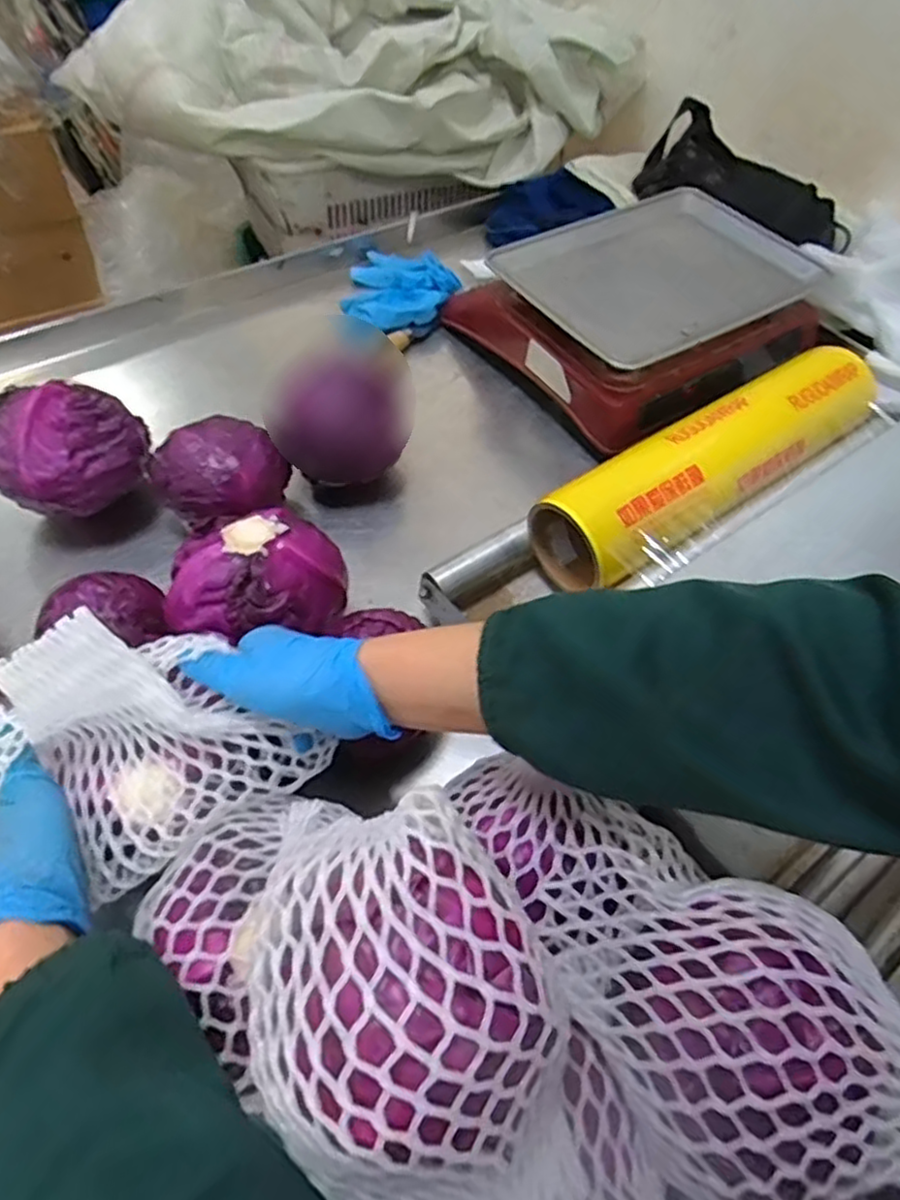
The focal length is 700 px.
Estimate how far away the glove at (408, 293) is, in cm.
89.6
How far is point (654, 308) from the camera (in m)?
0.78
